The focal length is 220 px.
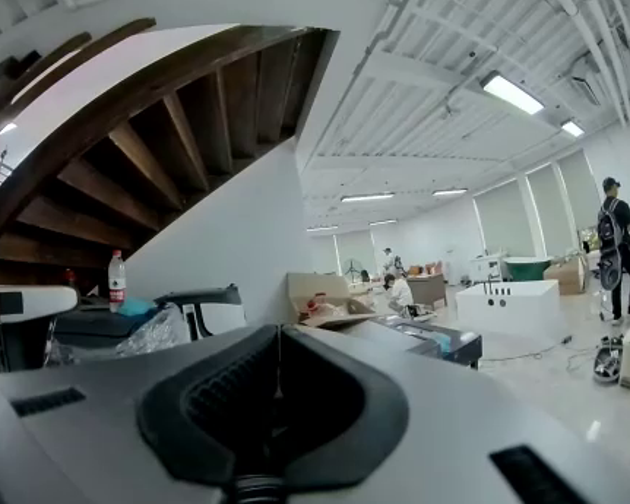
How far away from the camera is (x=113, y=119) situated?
20.30 inches

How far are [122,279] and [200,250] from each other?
3.814ft

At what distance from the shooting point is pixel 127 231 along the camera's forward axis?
1.386 m

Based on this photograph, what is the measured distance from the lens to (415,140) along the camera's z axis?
278.8 centimetres

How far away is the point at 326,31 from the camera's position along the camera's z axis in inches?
38.07

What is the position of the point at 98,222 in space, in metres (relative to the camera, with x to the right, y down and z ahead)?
(-1.355, -0.141, 1.001)

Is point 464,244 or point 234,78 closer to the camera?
point 234,78

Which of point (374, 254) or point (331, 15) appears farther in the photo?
point (374, 254)

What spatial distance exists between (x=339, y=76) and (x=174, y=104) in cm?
107.1

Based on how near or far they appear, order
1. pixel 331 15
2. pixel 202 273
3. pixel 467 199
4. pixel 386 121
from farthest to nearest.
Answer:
1. pixel 467 199
2. pixel 386 121
3. pixel 202 273
4. pixel 331 15

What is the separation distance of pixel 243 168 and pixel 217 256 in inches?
32.83

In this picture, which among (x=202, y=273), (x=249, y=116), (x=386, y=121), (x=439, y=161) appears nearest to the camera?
(x=249, y=116)

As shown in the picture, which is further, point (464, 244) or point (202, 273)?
point (464, 244)

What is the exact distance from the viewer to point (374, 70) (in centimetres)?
123.4

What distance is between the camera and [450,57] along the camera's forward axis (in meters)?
1.321

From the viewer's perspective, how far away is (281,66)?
1.054 meters

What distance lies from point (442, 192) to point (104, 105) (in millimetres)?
5496

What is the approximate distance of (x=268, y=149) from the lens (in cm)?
192.7

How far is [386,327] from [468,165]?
4284 mm

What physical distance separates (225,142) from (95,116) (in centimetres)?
88.4

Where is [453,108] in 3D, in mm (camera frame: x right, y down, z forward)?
(1313, -1235, 1635)

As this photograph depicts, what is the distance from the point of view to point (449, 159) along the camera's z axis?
3.500 metres

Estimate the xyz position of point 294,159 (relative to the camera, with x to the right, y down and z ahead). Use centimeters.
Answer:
(-19.0, -92.0, 208.7)
